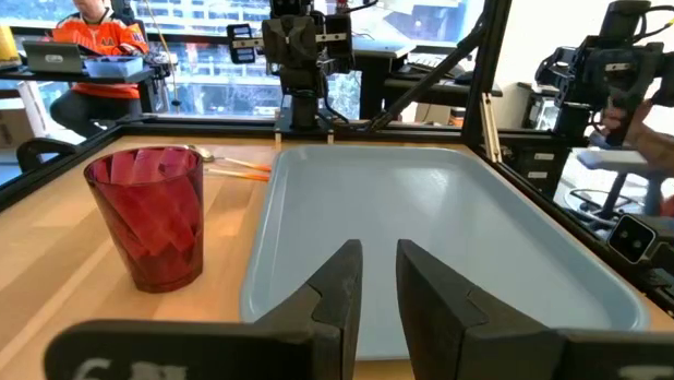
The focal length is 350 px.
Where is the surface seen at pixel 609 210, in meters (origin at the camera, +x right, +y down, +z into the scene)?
(1.591, 0.118, 2.006)

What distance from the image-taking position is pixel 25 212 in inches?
17.28

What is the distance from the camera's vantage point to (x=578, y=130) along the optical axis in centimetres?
76.1

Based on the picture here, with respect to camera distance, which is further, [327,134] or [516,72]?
[516,72]

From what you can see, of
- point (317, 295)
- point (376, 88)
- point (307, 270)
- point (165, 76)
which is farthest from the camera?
point (165, 76)

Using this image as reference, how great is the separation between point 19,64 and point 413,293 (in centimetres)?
232.0

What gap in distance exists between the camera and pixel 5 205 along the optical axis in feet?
1.45

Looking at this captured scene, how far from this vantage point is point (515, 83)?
113.13 inches

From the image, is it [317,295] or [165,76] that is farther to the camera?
[165,76]

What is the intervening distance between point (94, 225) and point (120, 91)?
2.12m

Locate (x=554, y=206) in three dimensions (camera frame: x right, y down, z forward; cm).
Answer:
(31.7, 2.5, 50.3)

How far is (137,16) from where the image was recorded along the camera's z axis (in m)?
2.72

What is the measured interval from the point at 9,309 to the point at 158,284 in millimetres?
118

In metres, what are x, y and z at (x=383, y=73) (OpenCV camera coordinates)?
(0.148, -0.370, 1.123)

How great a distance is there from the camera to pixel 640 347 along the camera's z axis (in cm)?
3.4

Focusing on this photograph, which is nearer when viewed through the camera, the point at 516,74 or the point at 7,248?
the point at 7,248

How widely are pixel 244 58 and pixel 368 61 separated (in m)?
0.64

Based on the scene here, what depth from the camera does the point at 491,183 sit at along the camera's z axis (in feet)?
1.82

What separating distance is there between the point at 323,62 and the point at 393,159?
0.21 m

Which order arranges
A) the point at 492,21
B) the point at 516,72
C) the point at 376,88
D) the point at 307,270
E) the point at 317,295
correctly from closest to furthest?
the point at 317,295 < the point at 307,270 < the point at 492,21 < the point at 376,88 < the point at 516,72

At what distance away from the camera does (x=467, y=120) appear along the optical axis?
0.74m

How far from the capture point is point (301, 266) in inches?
14.78

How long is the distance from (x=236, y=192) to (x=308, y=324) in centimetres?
49.6
